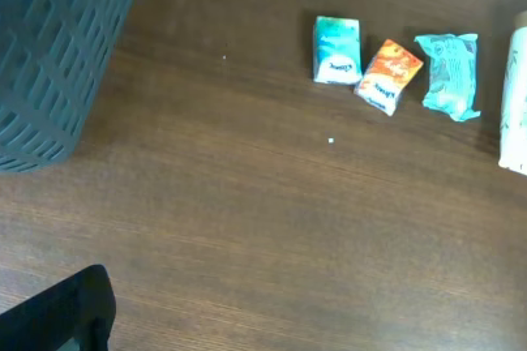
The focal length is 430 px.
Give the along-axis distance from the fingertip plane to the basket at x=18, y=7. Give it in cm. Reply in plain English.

The approach depth from the fingertips to the basket at x=18, y=7 is about 16.8 cm.

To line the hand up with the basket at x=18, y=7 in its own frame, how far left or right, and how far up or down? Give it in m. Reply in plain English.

The sideways and vertical offset from the gripper's axis to the basket at x=18, y=7 is 0.169 m left and 0.034 m up.

